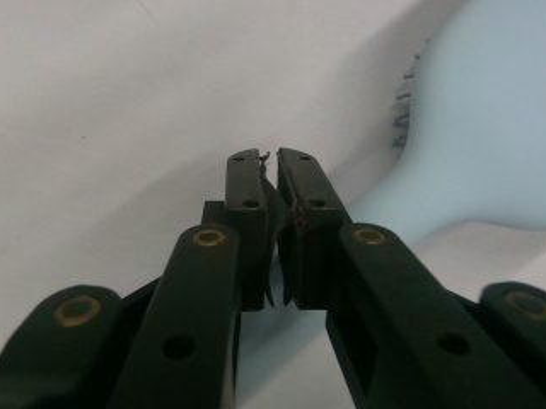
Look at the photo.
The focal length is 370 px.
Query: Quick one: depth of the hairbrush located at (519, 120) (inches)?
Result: Its depth is about 4.0 inches.
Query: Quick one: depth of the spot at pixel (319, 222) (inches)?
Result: Its depth is about 3.2 inches.
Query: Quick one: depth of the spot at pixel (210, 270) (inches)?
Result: Its depth is about 2.6 inches.
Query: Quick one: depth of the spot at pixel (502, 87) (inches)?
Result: Its depth is about 4.0 inches.
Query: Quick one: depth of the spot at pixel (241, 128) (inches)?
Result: Its depth is about 5.1 inches.
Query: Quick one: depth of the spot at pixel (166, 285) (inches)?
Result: Its depth is about 2.5 inches.
